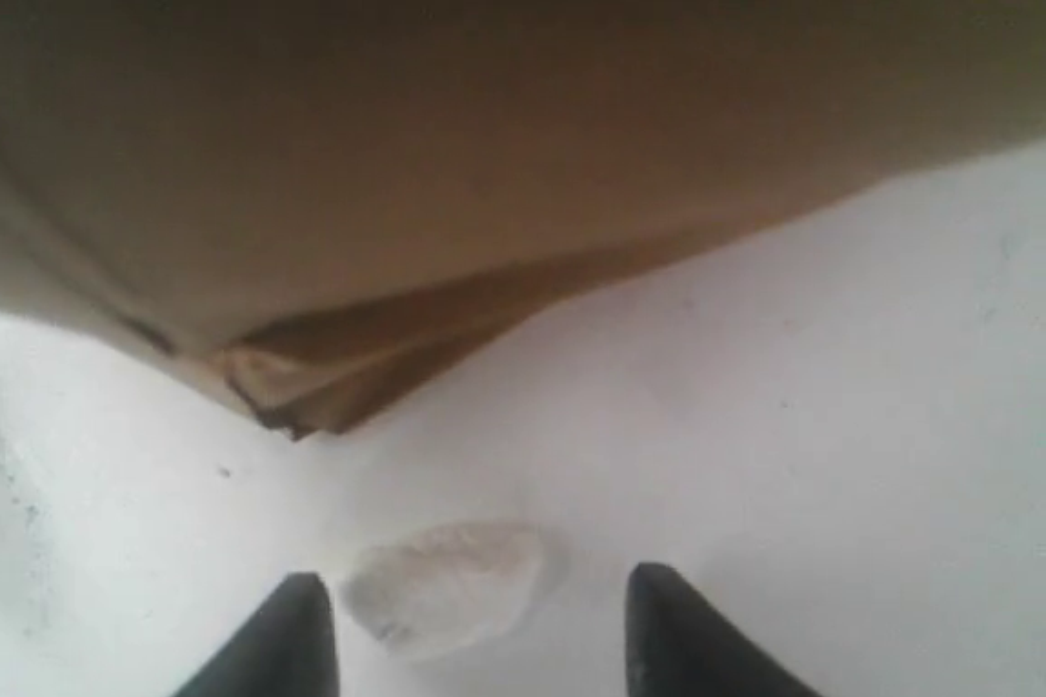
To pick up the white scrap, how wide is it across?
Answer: 1.9 cm.
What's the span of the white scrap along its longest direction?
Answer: 3.4 cm.
